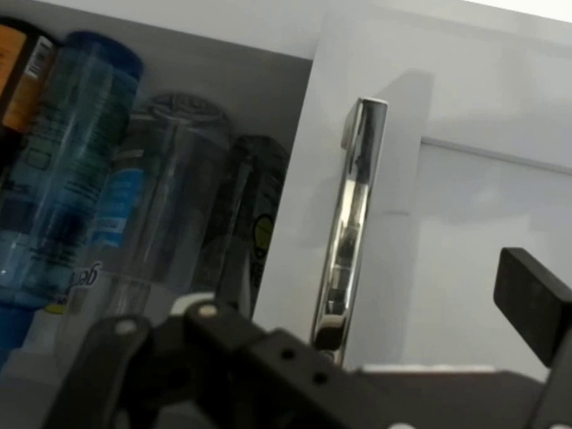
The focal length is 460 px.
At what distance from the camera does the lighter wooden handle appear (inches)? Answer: not in the image
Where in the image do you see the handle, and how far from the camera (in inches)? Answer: (347, 224), 6.9 in
